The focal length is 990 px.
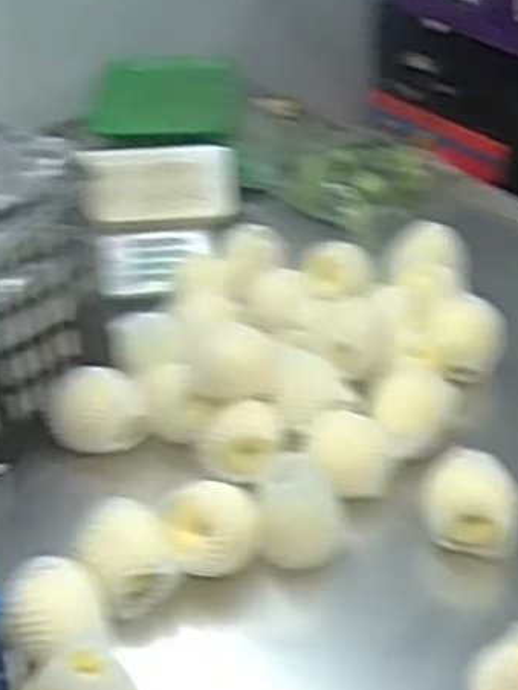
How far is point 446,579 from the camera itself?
2.953ft

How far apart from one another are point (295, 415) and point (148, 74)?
80.1cm

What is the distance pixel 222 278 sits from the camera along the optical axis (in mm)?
1246

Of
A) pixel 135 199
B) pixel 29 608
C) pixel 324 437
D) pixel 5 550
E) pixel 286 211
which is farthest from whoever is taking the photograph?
pixel 286 211

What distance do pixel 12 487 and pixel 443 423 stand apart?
0.464 meters

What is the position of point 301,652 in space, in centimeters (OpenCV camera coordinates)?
(3.9, 28.2, 88.8)

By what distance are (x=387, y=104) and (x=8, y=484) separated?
4.316 feet

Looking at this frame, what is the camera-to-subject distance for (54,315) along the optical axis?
3.429 ft

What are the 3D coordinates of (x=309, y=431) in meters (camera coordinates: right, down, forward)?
(0.051, 0.087, 0.985)

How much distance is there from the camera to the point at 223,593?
0.910 m

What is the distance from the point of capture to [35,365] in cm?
106.5

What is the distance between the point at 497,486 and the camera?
0.902m

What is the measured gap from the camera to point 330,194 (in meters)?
1.427

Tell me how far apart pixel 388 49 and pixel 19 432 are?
128.7cm

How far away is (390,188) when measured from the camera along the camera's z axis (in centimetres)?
140.5

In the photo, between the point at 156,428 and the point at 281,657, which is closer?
the point at 281,657

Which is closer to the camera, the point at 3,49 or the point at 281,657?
the point at 281,657

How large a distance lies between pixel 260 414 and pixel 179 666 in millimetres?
267

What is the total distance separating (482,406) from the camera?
1.116 metres

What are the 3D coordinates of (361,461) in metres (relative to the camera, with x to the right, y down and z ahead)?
(0.100, 0.115, 0.959)

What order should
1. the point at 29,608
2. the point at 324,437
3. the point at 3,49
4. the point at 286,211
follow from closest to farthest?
the point at 29,608
the point at 324,437
the point at 286,211
the point at 3,49

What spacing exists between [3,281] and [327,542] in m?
0.402

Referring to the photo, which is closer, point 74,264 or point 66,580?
point 66,580
